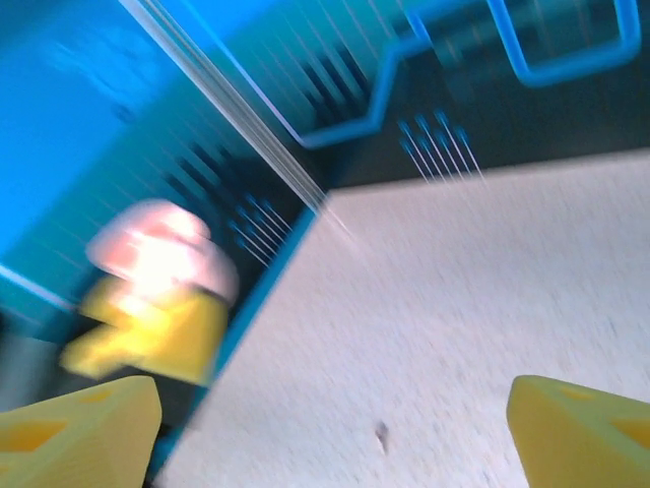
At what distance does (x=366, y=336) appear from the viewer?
61.2 centimetres

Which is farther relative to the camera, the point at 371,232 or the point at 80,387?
the point at 371,232

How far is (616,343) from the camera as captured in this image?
0.401 meters

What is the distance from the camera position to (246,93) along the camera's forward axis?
0.825m

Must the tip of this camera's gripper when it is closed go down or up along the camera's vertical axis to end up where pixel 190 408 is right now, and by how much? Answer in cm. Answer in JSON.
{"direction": "down", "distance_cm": 4.0}

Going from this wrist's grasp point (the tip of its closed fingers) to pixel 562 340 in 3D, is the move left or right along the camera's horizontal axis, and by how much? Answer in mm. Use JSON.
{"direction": "right", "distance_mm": 259}

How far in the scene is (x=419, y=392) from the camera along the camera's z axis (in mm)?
498

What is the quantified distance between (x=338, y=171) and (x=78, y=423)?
847 millimetres

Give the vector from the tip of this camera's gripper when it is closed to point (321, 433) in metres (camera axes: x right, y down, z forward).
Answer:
(-0.008, 0.221, 0.454)

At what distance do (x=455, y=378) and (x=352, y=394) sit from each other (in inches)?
5.89

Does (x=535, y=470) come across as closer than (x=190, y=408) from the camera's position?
Yes

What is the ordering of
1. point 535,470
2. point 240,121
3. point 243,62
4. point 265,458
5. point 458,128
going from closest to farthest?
point 535,470 → point 265,458 → point 458,128 → point 243,62 → point 240,121

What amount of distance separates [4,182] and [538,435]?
775mm

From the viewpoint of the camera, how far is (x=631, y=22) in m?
0.419

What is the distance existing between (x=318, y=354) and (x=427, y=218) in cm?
29.9

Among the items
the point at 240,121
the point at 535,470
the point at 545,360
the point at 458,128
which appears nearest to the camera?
the point at 535,470

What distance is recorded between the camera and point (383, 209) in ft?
2.605

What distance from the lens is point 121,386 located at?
0.273 feet

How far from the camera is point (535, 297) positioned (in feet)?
1.589

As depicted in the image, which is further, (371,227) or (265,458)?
(371,227)

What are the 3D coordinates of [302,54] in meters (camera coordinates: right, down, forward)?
(-0.041, -0.329, 0.671)

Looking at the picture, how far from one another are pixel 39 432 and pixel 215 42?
0.812m

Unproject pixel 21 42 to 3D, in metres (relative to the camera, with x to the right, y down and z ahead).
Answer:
(-0.482, -0.326, 0.624)

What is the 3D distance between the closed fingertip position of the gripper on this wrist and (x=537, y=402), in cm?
4.4

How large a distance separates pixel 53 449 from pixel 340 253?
0.730 meters

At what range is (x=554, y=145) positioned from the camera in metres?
0.576

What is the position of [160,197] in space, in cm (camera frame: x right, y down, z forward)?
(-32.1, -9.8, 77.0)
